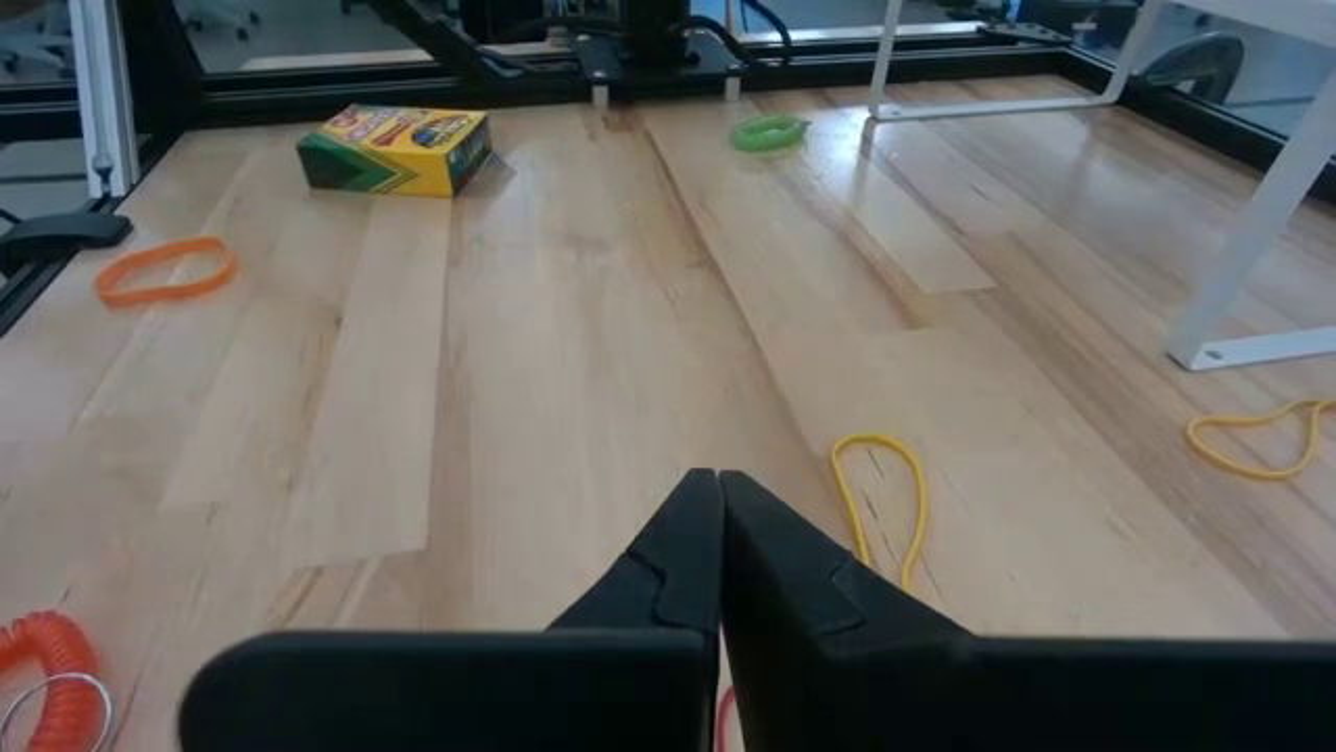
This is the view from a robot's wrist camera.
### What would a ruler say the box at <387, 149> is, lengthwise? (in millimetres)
111 millimetres

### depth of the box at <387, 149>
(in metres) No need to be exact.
0.40 metres

